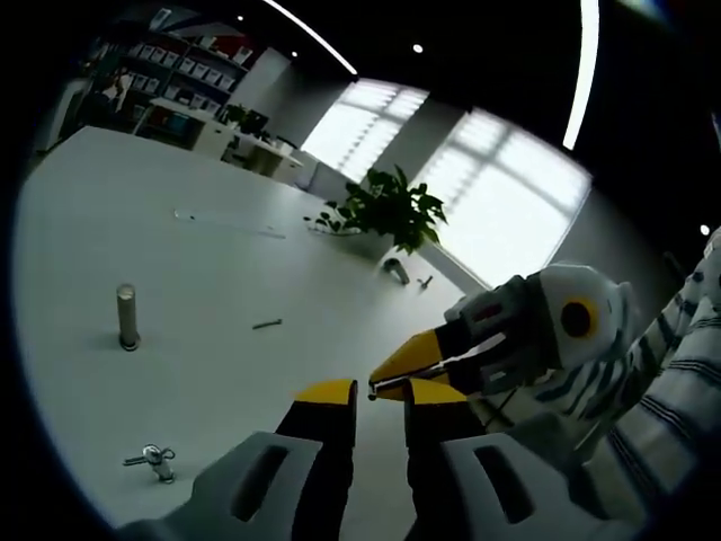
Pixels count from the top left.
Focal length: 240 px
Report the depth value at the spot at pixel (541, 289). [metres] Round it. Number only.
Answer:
0.14
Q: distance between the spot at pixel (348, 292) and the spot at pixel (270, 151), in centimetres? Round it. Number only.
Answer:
320
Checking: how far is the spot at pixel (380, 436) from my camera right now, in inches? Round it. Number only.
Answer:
10
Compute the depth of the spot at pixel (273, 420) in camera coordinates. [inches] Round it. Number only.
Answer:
7
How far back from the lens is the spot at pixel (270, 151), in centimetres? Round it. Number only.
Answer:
279
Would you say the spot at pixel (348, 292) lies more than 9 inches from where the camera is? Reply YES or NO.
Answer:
YES
